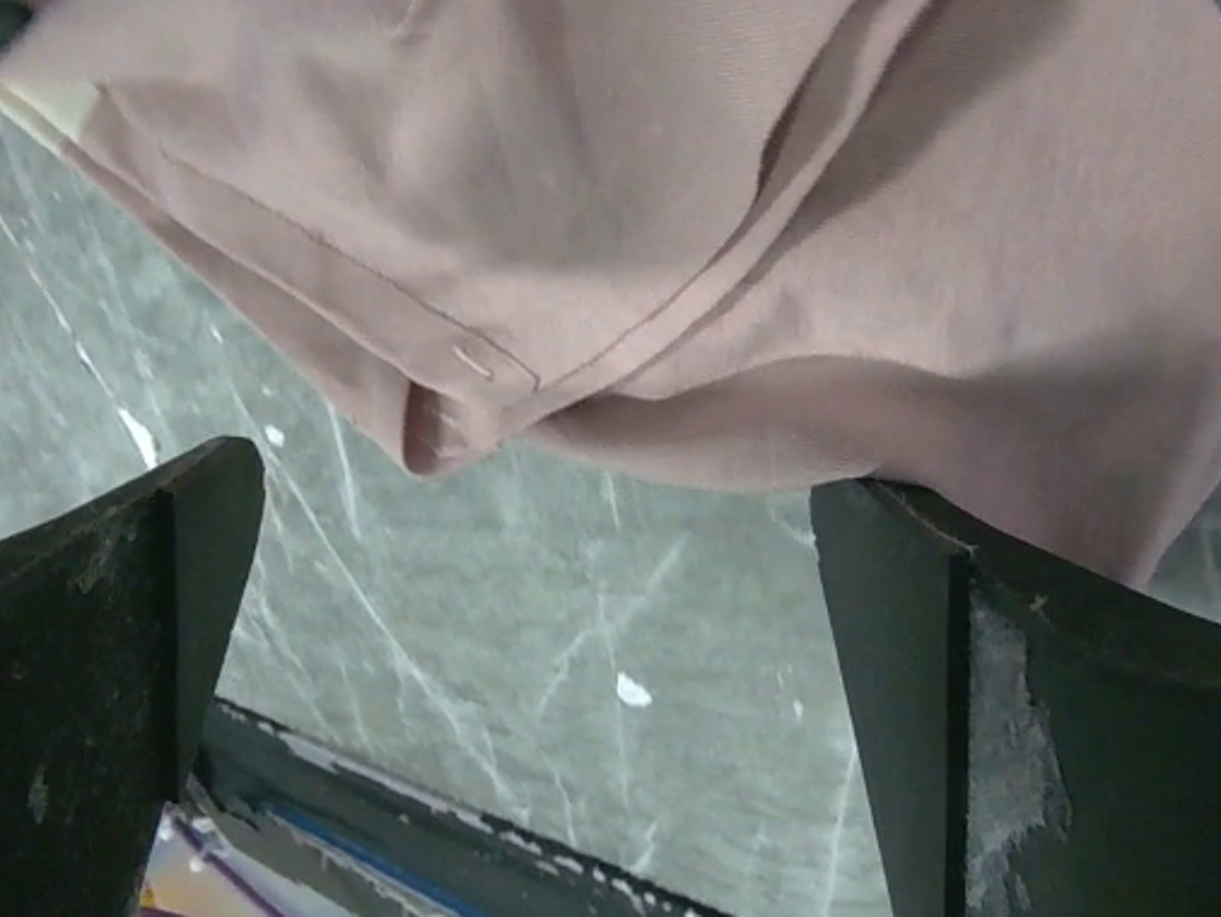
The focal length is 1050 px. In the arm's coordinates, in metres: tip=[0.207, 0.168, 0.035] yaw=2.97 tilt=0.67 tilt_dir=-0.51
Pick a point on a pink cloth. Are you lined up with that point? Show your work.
Pink cloth: at (734, 167)
Going straight down, the gripper lands at: (587, 420)
Offset right in the image ≈ 0.018 m
Offset up in the image ≈ 0.047 m
Image right, in the arm's axes = (cos(yaw), sin(yaw)) = (cos(2.97), sin(2.97)) = (-0.985, 0.171)
Image up, in the arm's axes = (-sin(yaw), cos(yaw)) = (-0.171, -0.985)
Move = offset right · image right + offset up · image up = 0.018 · (-0.985, 0.171) + 0.047 · (-0.171, -0.985) = (-0.026, -0.043) m
Target = tip + move = (0.207, 0.168) + (-0.026, -0.043) = (0.181, 0.125) m
Distance to move = √((-0.026)² + (-0.043)²) = 0.050 m
Lined up (within 0.02 m)? 0.050 ≥ 0.02, so no
